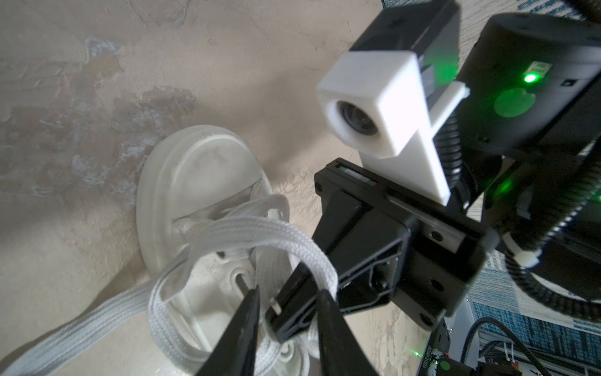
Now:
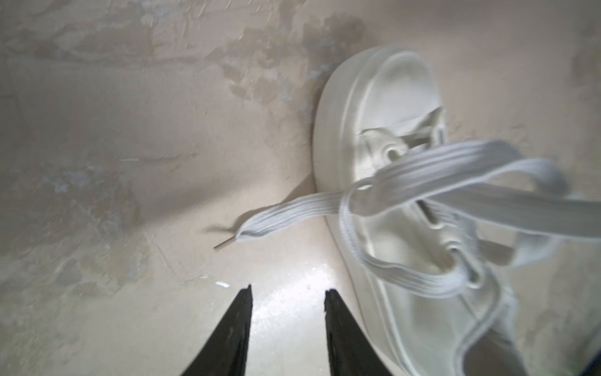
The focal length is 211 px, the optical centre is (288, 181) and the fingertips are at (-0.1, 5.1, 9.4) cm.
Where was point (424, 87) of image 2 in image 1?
[237, 168]
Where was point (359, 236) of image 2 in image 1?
[184, 317]
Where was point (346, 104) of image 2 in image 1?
[155, 193]
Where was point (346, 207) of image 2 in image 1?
[158, 296]
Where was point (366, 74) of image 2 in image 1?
[172, 163]
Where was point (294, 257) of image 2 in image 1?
[126, 368]
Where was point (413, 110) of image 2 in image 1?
[227, 190]
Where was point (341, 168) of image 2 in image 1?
[159, 260]
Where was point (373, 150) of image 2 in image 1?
[188, 238]
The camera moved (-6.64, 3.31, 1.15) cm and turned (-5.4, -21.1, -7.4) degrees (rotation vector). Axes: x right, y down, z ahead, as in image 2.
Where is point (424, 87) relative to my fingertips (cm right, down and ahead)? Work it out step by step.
Same point in image 1: (237, 168)
Lens distortion: small
Without the rotation = (237, 168) rotated by (5.4, 21.1, 7.4) degrees = (319, 147)
Disparity in x = 319 − 424 = -105 px
Pixels from centre = 319 − 288 = 31 px
Depth = (focal length × move right − pixels from centre × move ahead) / disparity = (211 × (-6.64) − 31 × 1.15) / (-105) = (-1401.04 − 35.65) / (-105) = -1436.69 / (-105) = 13.7 cm
Right of the camera ≈ 8.9 cm
Down from the camera ≈ -5.7 cm
Offset = (right, down, depth) − fingertips = (8.9, -5.7, 13.7) − (-0.1, 5.1, 9.4) = (9.0, -10.8, 4.3) cm
Between the fingers? no
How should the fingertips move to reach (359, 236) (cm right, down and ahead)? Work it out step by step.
Same point in image 1: (184, 317)
Lens distortion: small
Without the rotation = (184, 317) rotated by (5.4, 21.1, 7.4) degrees = (259, 270)
Disparity in x = 259 − 359 = -100 px
Pixels from centre = 259 − 288 = -29 px
Depth = (focal length × move right − pixels from centre × move ahead) / disparity = (211 × (-6.64) − (-29) × 1.15) / (-100) = (-1401.04 − (-33.35)) / (-100) = -1367.69 / (-100) = 13.7 cm
Right of the camera ≈ 4.7 cm
Down from the camera ≈ 3.3 cm
Offset = (right, down, depth) − fingertips = (4.7, 3.3, 13.7) − (-0.1, 5.1, 9.4) = (4.8, -1.8, 4.3) cm
Between the fingers? no
